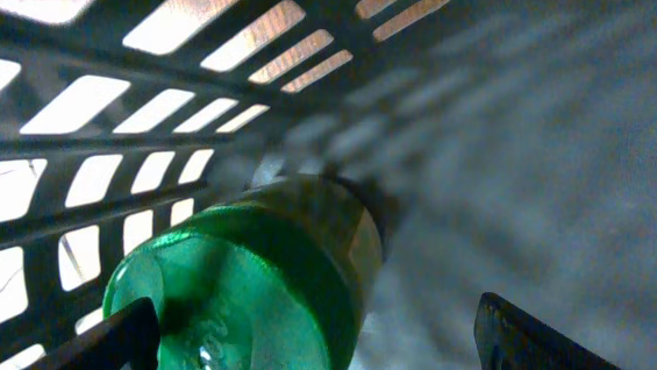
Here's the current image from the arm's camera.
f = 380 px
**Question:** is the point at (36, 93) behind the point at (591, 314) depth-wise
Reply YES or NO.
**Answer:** NO

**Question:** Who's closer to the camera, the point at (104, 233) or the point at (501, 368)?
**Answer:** the point at (501, 368)

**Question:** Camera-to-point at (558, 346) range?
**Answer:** 7.1 centimeters

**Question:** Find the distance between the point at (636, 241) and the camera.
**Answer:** 13.2 centimeters

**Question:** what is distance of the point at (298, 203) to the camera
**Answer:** 11.8 centimeters

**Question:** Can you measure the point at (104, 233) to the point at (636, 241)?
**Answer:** 18.2 centimeters

